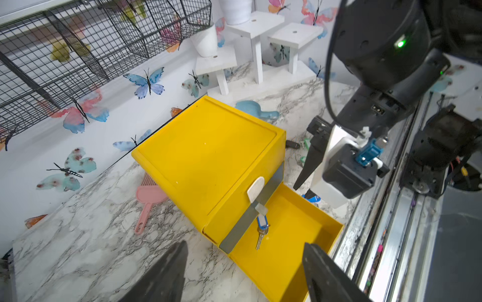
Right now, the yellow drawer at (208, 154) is 19 centimeters from the gripper tips.
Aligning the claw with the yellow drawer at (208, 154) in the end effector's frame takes 5 centimeters left and 3 centimeters down.
